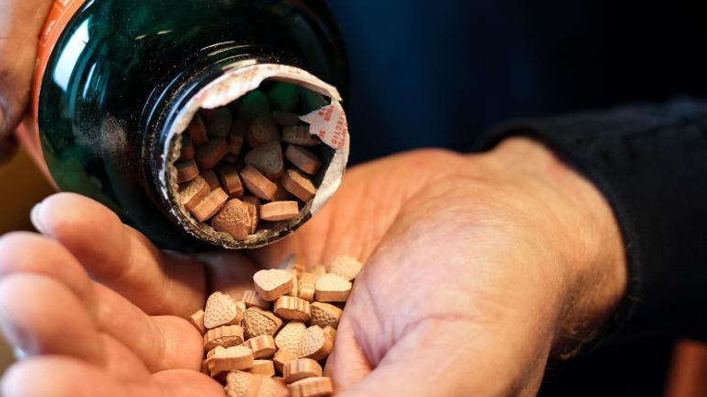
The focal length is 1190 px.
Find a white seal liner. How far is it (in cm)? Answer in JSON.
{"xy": [250, 82], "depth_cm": 26.9}
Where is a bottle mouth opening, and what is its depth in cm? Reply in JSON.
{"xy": [253, 155], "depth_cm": 30.5}
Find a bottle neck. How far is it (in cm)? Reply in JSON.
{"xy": [220, 93], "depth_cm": 27.0}
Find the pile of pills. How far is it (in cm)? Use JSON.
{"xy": [276, 337], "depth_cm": 31.0}
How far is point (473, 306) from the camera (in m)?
0.27
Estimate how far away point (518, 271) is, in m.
0.28
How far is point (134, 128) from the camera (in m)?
0.29
